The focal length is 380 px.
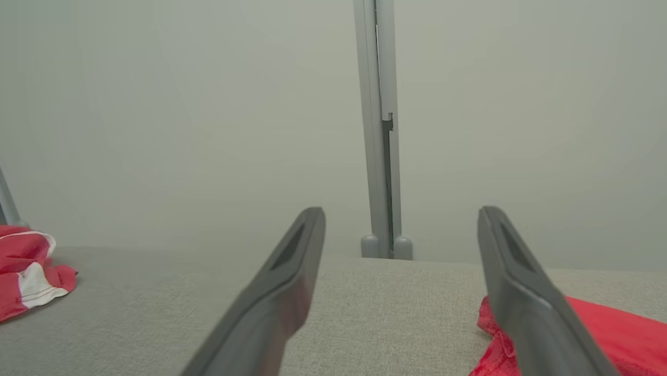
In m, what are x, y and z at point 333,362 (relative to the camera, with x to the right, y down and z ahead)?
(0.000, 0.141, 0.312)

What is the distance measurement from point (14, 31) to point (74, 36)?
163 millimetres

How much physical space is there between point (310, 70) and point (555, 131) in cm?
46.8

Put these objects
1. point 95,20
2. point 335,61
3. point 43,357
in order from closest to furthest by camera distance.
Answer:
1. point 43,357
2. point 335,61
3. point 95,20

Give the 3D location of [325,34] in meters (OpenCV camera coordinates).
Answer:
(-0.015, -0.283, 0.705)

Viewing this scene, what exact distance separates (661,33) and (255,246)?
893 mm

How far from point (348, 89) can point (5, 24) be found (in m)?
0.791

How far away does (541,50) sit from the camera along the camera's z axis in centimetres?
58.8

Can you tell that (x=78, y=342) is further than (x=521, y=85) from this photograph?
No

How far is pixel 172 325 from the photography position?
0.388 meters

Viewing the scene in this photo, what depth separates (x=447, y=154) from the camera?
0.705 metres

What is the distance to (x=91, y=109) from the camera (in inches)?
36.61

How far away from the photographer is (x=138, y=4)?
803mm

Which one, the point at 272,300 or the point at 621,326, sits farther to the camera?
the point at 621,326

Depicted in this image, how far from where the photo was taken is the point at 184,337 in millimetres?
369

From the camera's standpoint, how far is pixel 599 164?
2.015 ft

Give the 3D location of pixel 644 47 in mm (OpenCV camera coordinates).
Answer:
(498, -228, 532)

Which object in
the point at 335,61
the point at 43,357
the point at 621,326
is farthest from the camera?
the point at 335,61

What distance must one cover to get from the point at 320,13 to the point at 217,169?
0.403m

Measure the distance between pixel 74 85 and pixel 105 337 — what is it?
29.19 inches

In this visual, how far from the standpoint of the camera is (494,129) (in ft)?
2.160

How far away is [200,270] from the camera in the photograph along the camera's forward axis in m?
0.503

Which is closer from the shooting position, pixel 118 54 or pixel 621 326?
pixel 621 326
